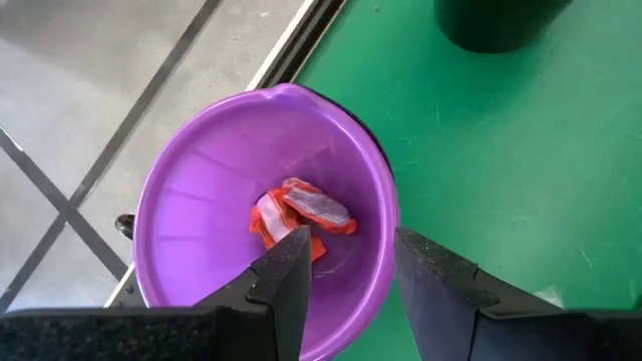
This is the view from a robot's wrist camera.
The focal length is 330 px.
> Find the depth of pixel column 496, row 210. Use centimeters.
About 27.7cm from the camera.
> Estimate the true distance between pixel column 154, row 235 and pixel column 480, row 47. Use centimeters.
~31.0cm
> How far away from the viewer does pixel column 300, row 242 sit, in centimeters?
The depth is 9.0cm.
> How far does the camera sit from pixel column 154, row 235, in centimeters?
About 21.3cm.
